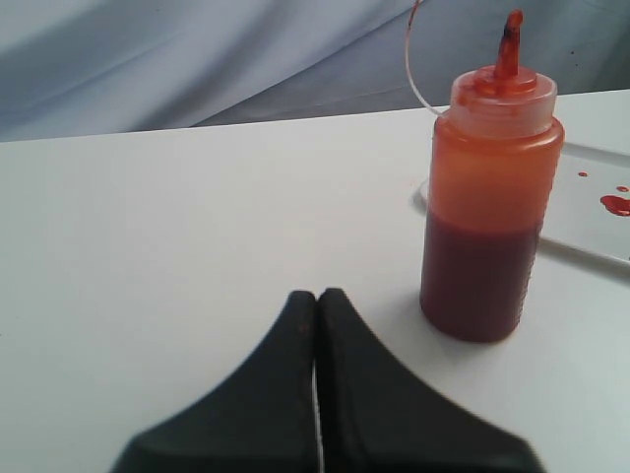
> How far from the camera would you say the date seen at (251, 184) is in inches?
can't see any date
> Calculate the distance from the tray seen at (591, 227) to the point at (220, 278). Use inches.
13.4
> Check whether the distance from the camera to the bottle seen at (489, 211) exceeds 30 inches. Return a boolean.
false
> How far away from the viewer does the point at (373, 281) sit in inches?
15.9
